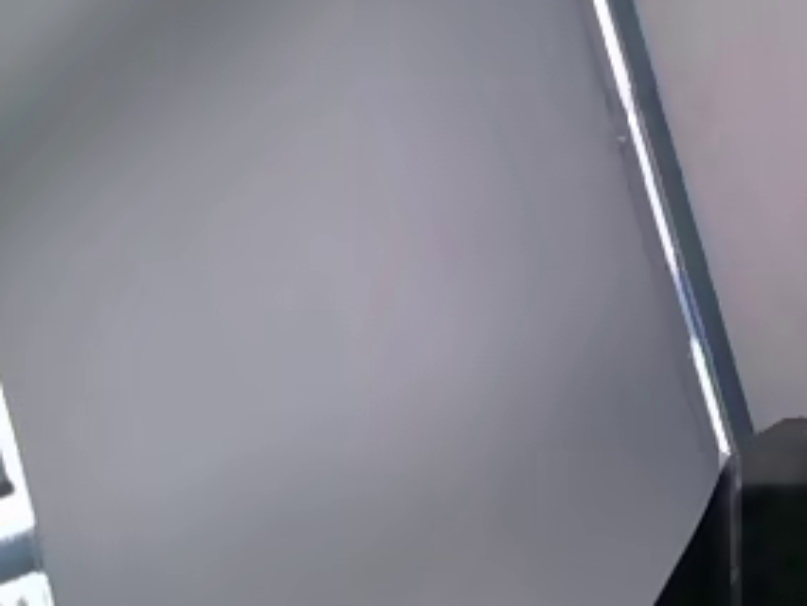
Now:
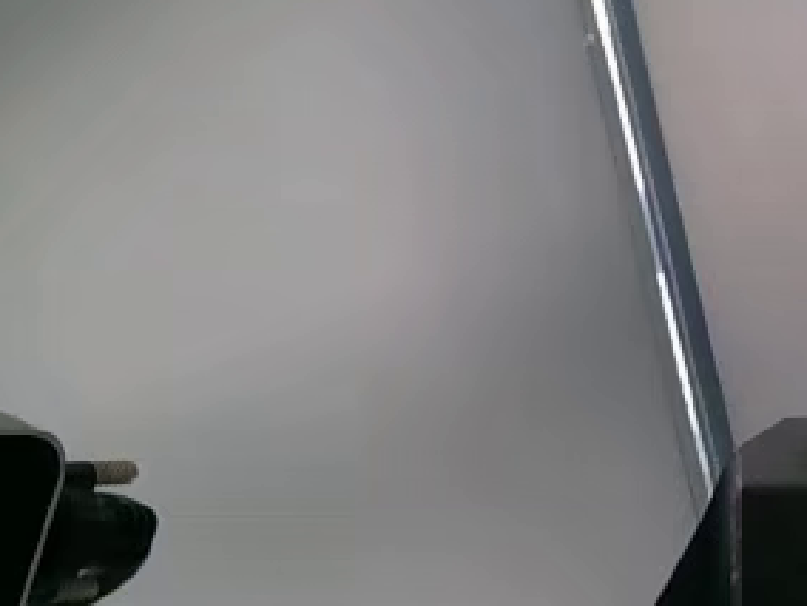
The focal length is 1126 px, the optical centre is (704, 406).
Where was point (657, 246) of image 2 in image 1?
[690, 315]
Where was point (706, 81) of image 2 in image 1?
[732, 160]
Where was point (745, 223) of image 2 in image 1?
[777, 298]
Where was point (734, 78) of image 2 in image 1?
[760, 157]
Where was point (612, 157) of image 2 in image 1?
[643, 238]
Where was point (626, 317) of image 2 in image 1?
[664, 394]
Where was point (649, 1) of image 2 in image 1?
[673, 85]
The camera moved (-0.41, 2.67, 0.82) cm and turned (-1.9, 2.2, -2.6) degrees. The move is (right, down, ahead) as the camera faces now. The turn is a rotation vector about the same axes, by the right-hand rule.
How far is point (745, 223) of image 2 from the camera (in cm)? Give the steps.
In image 1: (777, 298)
Lens distortion: small
With the camera's turn undone = (777, 298) rotated by (1.9, -2.2, 2.6) degrees = (740, 263)
Parallax in y = 263 - 223 = 40 px
Pixels from centre = 263 - 406 = -143 px
Depth = (focal length * move down - pixels from centre * move ahead) / parallax = (1126 * 2.67 - (-143) * 0.82) / 40 = (3006.42 - (-117.26)) / 40 = 3123.68 / 40 = 78.1 cm
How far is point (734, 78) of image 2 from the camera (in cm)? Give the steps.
In image 1: (760, 157)
Lens distortion: small
With the camera's turn undone = (760, 157) rotated by (1.9, -2.2, 2.6) degrees = (729, 120)
Parallax in y = 120 - 78 = 42 px
Pixels from centre = 120 - 406 = -286 px
Depth = (focal length * move down - pixels from centre * move ahead) / parallax = (1126 * 2.67 - (-286) * 0.82) / 42 = (3006.42 - (-234.52)) / 42 = 3240.94 / 42 = 77.2 cm
